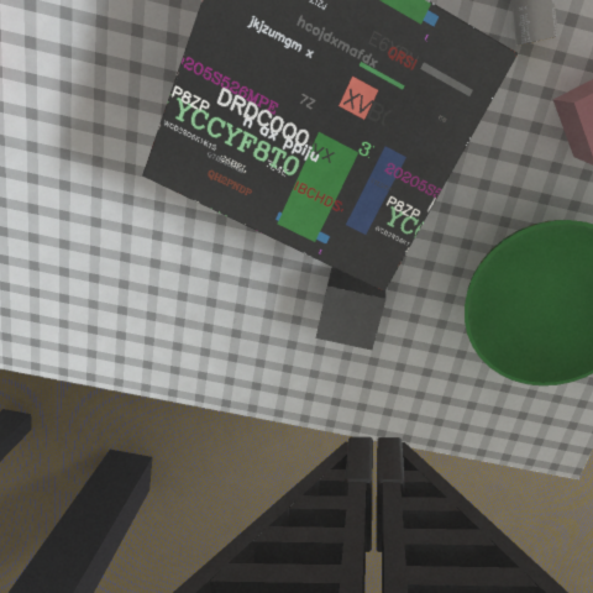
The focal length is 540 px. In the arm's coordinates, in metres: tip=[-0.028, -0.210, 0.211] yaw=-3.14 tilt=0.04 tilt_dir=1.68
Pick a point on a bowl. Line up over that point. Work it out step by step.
Bowl: at (555, 302)
Going straight down, the gripper lands at: (376, 220)
Offset right in the picture: about 0.145 m
Offset up in the picture: about -0.089 m
Picture right, in the arm's axes = (cos(yaw), sin(yaw)) = (cos(-3.14), sin(-3.14)) = (-1.000, -0.002)
Picture up, in the arm's axes = (-sin(yaw), cos(yaw)) = (0.002, -1.000)
Move = offset right * picture right + offset up * picture up = 0.145 * (-1.000, -0.002) + (-0.089) * (0.002, -1.000) = (-0.145, 0.089) m
Target = tip + move = (-0.028, -0.210) + (-0.145, 0.089) = (-0.173, -0.121) m
Length of the move = sqrt((-0.145)^2 + 0.089^2) = 0.170 m
Lined up before the move (within 0.02 m)? 0.170 >= 0.02, so no
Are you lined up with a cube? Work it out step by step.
Cube: at (351, 311)
Going straight down, the gripper lands at: (376, 220)
Offset right in the picture: about -0.017 m
Offset up in the picture: about -0.082 m
Picture right, in the arm's axes = (cos(yaw), sin(yaw)) = (cos(-3.14), sin(-3.14)) = (-1.000, -0.002)
Picture up, in the arm's axes = (-sin(yaw), cos(yaw)) = (0.002, -1.000)
Move = offset right * picture right + offset up * picture up = -0.017 * (-1.000, -0.002) + (-0.082) * (0.002, -1.000) = (0.017, 0.082) m
Target = tip + move = (-0.028, -0.210) + (0.017, 0.082) = (-0.011, -0.128) m
Length of the move = sqrt(0.017^2 + 0.082^2) = 0.084 m
Lined up (within 0.02 m)? 0.084 >= 0.02, so no
